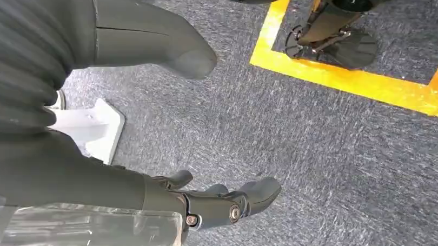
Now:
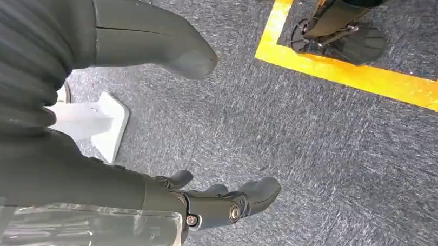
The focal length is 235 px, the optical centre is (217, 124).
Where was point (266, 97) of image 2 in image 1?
[262, 102]
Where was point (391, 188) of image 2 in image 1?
[387, 192]
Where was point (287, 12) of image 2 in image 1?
[281, 19]
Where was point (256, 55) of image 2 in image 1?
[251, 61]
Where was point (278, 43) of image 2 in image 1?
[272, 49]
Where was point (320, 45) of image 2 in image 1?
[314, 51]
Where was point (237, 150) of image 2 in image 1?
[233, 155]
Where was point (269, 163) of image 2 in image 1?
[265, 168]
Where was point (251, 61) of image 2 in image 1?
[246, 67]
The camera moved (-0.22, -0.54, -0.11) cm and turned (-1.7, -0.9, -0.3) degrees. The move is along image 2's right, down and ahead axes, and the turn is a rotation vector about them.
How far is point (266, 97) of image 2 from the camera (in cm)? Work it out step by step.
Match in image 1: (262, 102)
Lens distortion: small
With the camera's turn undone = (262, 102) rotated by (1.7, 0.9, 0.3) degrees = (266, 95)
Shift in y = 95 - 97 = -2 px, too small to triangulate
Estimated depth ≈ 74.8 cm
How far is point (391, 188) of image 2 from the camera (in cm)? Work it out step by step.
Match in image 1: (387, 192)
Lens distortion: small
With the camera's turn undone = (387, 192) rotated by (1.7, 0.9, 0.3) degrees = (391, 186)
Shift in y = 186 - 188 = -2 px, too small to triangulate
Estimated depth ≈ 55.1 cm
